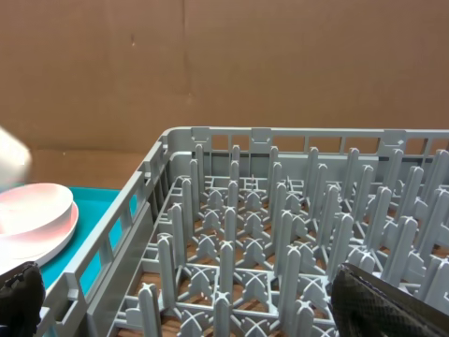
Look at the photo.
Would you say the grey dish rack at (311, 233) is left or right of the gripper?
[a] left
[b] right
b
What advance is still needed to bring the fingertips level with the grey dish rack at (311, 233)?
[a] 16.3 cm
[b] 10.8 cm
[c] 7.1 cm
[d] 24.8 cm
d
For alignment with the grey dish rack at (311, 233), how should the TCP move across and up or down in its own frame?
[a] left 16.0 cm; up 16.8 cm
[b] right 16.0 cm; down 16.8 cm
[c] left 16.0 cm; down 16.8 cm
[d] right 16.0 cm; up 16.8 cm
b
